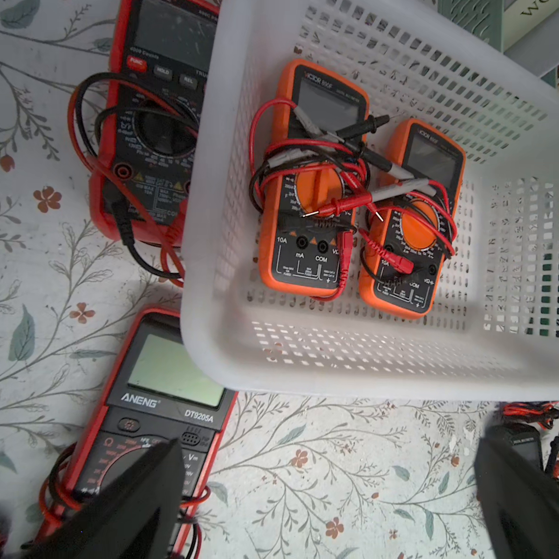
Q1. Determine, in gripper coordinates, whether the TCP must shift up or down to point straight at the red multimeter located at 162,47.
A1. Up

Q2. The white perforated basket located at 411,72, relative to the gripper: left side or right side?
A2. Right

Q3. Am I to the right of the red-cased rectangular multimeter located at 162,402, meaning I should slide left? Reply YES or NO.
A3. YES

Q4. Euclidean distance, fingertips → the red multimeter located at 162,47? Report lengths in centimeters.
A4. Around 25.6 centimeters

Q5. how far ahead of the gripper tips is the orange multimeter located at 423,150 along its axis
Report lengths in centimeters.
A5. Around 25.8 centimeters

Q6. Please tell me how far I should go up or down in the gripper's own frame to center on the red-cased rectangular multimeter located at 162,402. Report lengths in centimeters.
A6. 8.0 centimeters down

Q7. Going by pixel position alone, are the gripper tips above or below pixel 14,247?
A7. Below

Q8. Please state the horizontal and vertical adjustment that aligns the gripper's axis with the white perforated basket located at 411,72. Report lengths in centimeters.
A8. 7.2 centimeters right and 11.4 centimeters up

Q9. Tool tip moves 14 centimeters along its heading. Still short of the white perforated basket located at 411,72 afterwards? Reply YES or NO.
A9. YES

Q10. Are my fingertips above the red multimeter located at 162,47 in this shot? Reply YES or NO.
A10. NO

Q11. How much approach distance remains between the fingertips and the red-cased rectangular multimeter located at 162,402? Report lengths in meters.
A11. Around 0.094 meters

